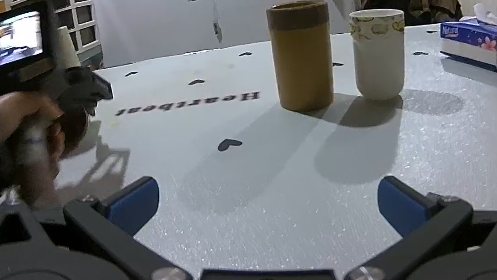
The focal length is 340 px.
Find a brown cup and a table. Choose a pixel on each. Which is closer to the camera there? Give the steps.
Brown cup: pixel (300, 55), depth ≈ 36.8 cm
Table: pixel (469, 144), depth ≈ 26.5 cm
Comparison: 26.5 < 36.8
Closer: table
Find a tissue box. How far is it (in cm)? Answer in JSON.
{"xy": [480, 43], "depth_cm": 42.2}
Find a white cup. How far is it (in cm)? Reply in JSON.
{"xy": [379, 53], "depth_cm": 35.7}
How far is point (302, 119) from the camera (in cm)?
36.7
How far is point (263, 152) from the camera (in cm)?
31.4
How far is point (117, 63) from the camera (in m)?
1.404
